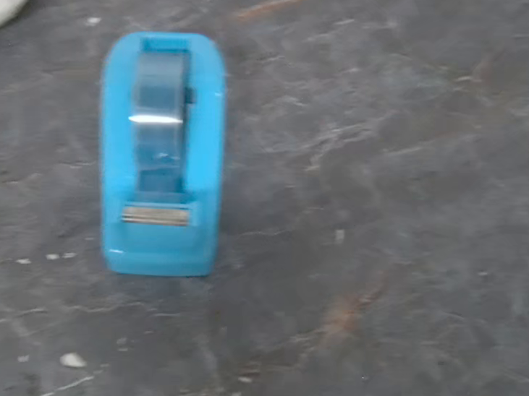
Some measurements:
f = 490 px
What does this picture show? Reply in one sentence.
A bright blue tape dispenser holding a roll of clear tape sits on a dark grey, marble-like surface with pale veins and a few rusty marks.
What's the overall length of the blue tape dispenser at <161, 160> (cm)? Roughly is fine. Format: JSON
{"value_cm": 10}
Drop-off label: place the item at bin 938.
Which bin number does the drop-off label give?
Bin 938
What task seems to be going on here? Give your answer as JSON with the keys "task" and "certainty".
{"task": "possibly approaching or viewing the tape dispenser from above", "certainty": "low"}
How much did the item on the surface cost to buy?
The photo can't tell me its price.
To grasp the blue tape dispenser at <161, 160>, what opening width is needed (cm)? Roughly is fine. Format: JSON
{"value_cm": 5}
